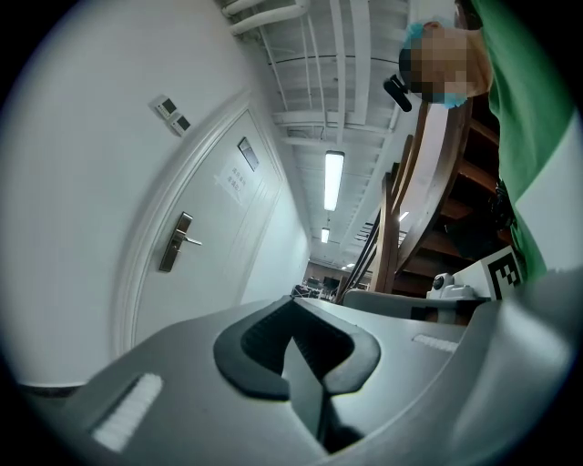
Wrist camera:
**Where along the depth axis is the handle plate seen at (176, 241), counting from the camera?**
approx. 59.4 cm

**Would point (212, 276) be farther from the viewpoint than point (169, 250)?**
yes

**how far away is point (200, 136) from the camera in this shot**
approx. 54.7 cm

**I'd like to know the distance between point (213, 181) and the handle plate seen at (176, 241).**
approx. 40.5 cm

